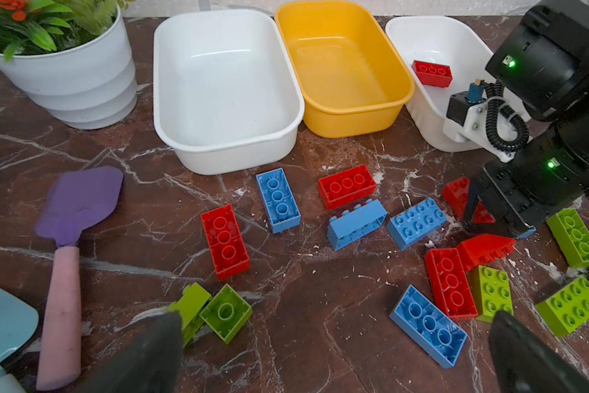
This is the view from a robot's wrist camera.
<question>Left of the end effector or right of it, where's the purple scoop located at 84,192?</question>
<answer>left</answer>
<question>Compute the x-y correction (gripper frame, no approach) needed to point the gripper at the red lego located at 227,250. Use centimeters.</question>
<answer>10.3 cm left and 12.7 cm down</answer>
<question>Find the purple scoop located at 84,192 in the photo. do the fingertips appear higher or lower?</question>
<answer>lower</answer>
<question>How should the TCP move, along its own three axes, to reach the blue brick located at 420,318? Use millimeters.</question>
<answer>85 mm right, 177 mm down and 138 mm forward</answer>
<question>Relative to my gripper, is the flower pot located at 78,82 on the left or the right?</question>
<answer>left</answer>
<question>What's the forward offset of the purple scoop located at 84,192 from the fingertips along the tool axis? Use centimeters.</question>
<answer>roughly 20.9 cm</answer>
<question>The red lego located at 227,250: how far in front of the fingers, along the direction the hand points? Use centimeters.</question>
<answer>roughly 17.4 cm</answer>
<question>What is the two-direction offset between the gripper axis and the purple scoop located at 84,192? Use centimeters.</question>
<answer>25.4 cm left and 8.6 cm down</answer>
